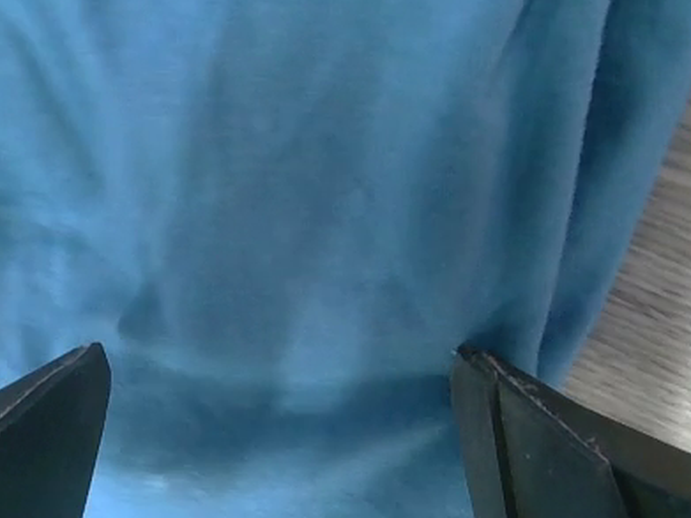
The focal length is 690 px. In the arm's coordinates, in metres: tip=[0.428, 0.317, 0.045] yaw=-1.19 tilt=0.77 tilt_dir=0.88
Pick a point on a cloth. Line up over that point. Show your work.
Cloth: at (287, 128)
Going straight down, the gripper lands at: (298, 352)
Error right in the picture ~ -0.001 m
Error up in the picture ~ 0.050 m
Picture right, in the arm's axes = (cos(yaw), sin(yaw)) = (cos(-1.19), sin(-1.19)) = (0.372, -0.928)
Picture up, in the arm's axes = (-sin(yaw), cos(yaw)) = (0.928, 0.372)
Move = error right * picture right + error up * picture up = -0.001 * (0.372, -0.928) + 0.050 * (0.928, 0.372) = (0.046, 0.020) m
Goal = tip + move = (0.428, 0.317) + (0.046, 0.020) = (0.474, 0.337) m
Distance to move = sqrt(0.046**2 + 0.020**2) = 0.050 m
Lined up already (within 0.02 m)? 0.050 >= 0.02, so no
